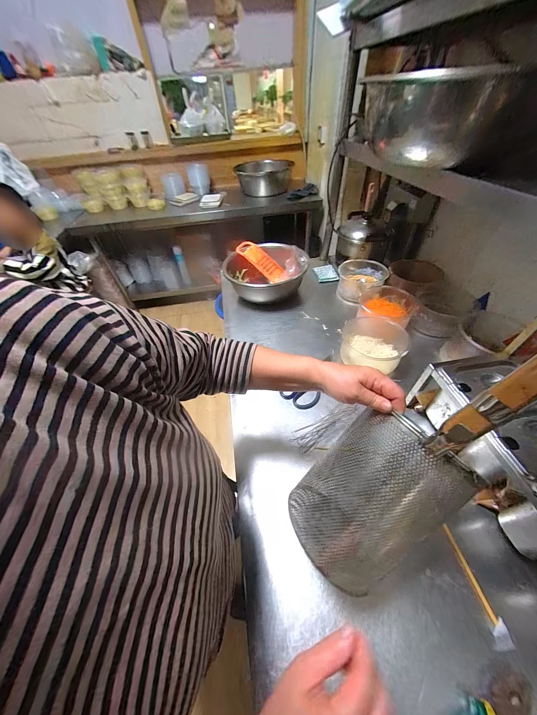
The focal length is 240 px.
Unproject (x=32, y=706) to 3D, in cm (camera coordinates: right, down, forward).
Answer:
(-11.9, 17.6, 12.1)

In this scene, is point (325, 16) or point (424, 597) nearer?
point (424, 597)

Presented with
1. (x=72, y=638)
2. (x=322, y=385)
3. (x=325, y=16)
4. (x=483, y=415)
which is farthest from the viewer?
(x=325, y=16)

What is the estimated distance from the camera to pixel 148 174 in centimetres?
201.0

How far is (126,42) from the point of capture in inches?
58.23

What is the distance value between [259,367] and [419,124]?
1.916 ft

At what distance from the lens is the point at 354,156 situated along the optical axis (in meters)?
0.84

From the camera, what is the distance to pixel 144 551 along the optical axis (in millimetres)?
184

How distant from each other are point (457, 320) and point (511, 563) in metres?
0.58

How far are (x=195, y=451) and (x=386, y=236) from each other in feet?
3.32

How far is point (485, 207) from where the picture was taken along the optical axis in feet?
2.44

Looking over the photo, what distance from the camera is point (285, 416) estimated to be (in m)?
0.62

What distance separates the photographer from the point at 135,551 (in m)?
0.18

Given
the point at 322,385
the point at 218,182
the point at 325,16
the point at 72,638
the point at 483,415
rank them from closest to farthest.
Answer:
the point at 72,638 → the point at 483,415 → the point at 322,385 → the point at 325,16 → the point at 218,182

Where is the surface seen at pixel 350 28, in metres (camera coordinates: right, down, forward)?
(0.231, -0.922, 0.674)

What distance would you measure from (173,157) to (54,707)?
2.51 metres

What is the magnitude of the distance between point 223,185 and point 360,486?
240.0cm

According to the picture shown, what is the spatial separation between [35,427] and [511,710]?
0.63m

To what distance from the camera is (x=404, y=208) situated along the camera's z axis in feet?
3.00

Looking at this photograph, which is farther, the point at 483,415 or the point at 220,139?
the point at 220,139

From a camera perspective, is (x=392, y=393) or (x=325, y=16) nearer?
(x=392, y=393)

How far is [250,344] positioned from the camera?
15.54 inches

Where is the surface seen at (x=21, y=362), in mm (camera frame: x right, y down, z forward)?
(-165, 3, 160)
